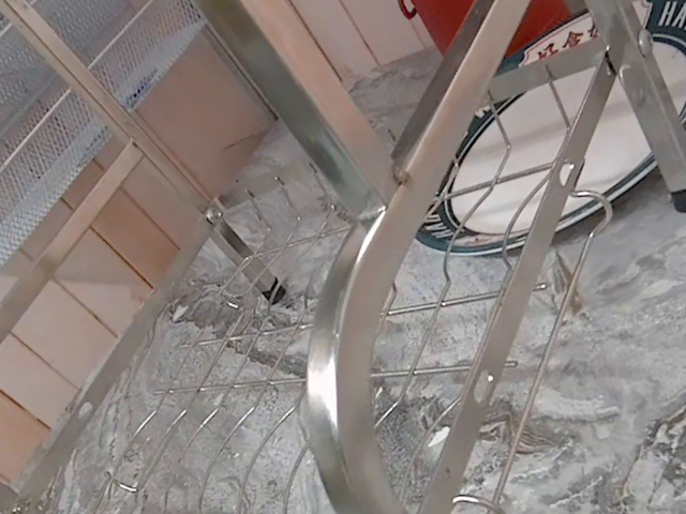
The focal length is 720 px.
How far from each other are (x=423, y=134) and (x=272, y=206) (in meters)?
0.505

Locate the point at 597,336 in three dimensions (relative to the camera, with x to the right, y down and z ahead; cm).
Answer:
(11.6, 3.6, 32.6)

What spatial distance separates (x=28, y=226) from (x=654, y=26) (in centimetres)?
50.7

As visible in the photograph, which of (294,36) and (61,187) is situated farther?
(61,187)

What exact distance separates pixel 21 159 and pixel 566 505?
1.784 feet

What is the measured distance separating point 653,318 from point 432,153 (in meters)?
0.163

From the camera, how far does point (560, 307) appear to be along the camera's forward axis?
13.98 inches

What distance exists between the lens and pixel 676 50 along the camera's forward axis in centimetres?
42.6

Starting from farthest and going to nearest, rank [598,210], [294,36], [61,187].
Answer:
[61,187]
[598,210]
[294,36]

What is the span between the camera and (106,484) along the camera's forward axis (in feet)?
1.758

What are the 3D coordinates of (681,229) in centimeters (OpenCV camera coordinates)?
(15.7, -1.0, 34.0)

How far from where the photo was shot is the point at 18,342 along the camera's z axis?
0.746 meters

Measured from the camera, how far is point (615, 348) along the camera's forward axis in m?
0.314

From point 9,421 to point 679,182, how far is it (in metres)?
0.665

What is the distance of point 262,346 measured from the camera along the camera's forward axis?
0.530 metres

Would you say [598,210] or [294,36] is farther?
[598,210]

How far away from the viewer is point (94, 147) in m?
0.683

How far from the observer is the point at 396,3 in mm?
745

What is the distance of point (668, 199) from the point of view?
0.361 metres

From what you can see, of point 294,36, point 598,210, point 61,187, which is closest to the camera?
point 294,36

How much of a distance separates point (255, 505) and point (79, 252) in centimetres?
47.6

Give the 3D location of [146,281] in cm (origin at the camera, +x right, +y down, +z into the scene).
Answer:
(-22.5, 3.2, 83.3)
